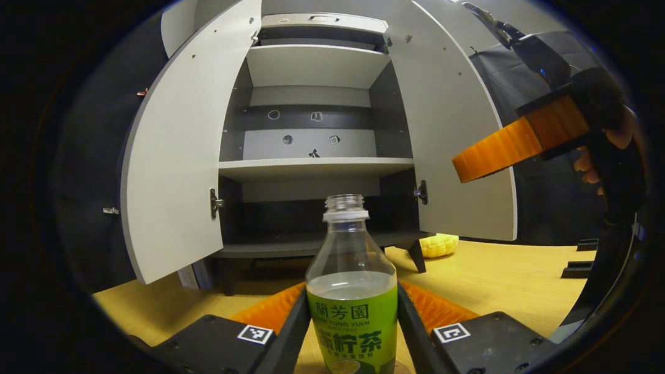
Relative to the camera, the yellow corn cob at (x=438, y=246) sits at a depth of 53.2 cm.
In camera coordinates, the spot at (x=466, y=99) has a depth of 27.2 cm.
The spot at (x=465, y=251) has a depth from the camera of 54.1 cm.
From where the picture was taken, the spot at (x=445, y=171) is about 35.8 cm away.
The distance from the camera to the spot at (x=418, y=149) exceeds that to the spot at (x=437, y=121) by 8.3 cm.
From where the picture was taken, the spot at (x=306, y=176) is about 57.7 cm away.
